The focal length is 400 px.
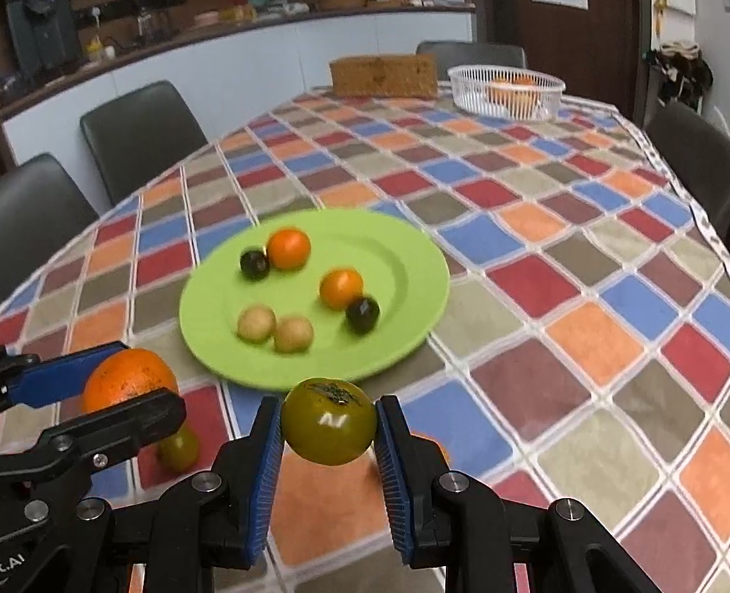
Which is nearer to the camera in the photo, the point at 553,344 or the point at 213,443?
the point at 213,443

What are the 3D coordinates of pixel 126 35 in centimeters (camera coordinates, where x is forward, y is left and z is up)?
(117.6, 97.3, 112.0)

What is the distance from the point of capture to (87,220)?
2.448 ft

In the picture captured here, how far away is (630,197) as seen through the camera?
0.438 metres

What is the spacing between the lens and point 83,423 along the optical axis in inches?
3.65

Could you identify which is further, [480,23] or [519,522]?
[480,23]

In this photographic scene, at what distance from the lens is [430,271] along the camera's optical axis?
12.33 inches

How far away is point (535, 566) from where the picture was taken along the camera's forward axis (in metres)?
0.066

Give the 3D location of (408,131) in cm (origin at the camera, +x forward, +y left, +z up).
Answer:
(63.9, -8.0, 28.3)

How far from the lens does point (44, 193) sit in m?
0.661

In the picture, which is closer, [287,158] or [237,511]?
[237,511]

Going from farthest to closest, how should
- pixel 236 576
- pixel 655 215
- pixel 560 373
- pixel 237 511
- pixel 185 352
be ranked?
pixel 655 215, pixel 185 352, pixel 560 373, pixel 236 576, pixel 237 511

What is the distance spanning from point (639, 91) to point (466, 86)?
5.442 ft

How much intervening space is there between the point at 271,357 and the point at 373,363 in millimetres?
70

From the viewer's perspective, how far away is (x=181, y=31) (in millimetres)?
1431

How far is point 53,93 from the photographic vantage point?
701 millimetres

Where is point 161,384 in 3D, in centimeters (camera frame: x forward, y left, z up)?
(13.0, 7.4, -3.3)

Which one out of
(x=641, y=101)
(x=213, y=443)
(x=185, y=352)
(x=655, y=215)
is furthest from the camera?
(x=641, y=101)

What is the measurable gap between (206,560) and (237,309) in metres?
0.270

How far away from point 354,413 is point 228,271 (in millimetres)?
267

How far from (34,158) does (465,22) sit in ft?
5.785

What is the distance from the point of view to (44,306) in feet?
1.157

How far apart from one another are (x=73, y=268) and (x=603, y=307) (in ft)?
1.936
